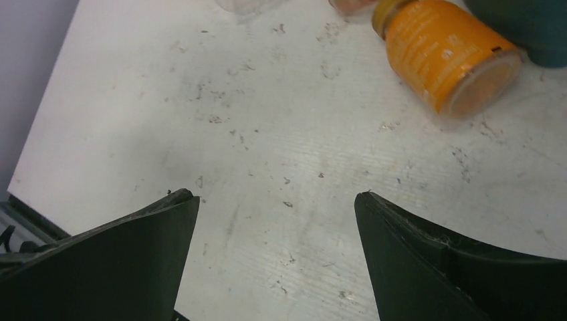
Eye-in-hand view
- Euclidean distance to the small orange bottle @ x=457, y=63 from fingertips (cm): 15.2
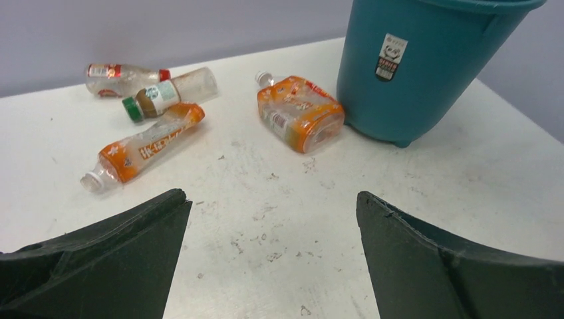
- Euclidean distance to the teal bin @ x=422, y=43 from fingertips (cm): 32.5
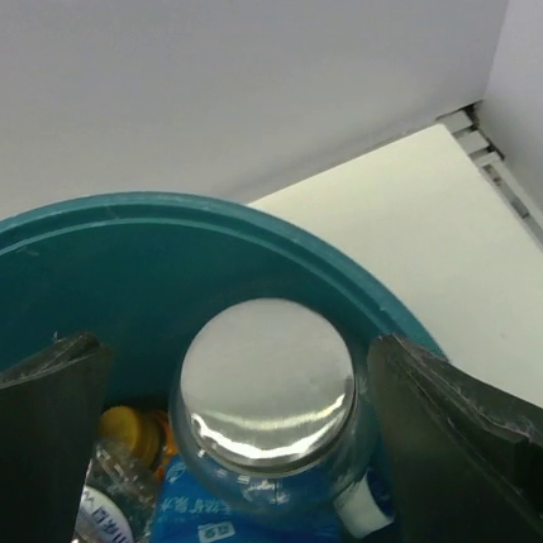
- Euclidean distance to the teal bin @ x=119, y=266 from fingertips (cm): 8.7
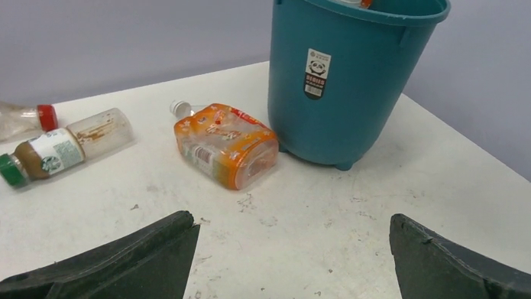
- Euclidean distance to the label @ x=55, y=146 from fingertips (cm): 44.2
